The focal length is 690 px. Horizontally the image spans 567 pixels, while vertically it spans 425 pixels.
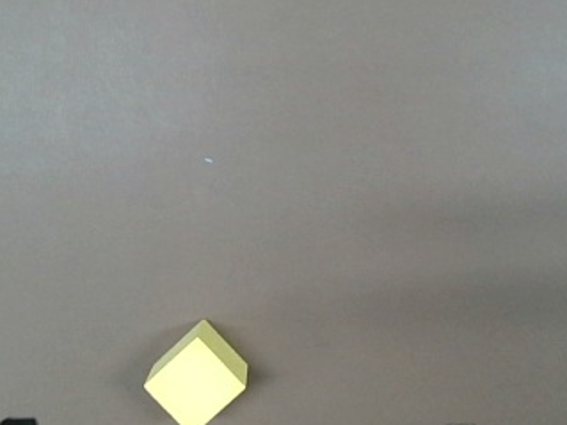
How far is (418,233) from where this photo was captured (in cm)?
63.3

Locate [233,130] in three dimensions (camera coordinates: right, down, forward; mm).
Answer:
(-45, -74, 619)

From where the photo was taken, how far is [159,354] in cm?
64.1

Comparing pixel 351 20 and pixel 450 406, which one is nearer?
pixel 351 20

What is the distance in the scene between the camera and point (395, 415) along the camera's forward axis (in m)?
0.651

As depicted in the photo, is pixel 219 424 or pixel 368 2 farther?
pixel 219 424

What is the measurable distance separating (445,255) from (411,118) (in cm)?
13.0

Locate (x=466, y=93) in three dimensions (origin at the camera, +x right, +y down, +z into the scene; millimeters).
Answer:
(165, -108, 620)

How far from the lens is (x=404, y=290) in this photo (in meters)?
0.638

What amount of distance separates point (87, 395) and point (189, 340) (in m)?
0.131

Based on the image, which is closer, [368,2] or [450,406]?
[368,2]

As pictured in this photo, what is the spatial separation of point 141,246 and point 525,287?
357mm

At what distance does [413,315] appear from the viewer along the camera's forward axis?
2.104ft

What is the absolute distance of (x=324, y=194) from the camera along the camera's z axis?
0.627 meters

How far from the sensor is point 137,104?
0.615m

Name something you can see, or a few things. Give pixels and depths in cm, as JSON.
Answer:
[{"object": "yellow block", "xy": [196, 377], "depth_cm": 58.2}]

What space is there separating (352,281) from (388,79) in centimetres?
18.7

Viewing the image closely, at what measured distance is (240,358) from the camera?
0.636 metres
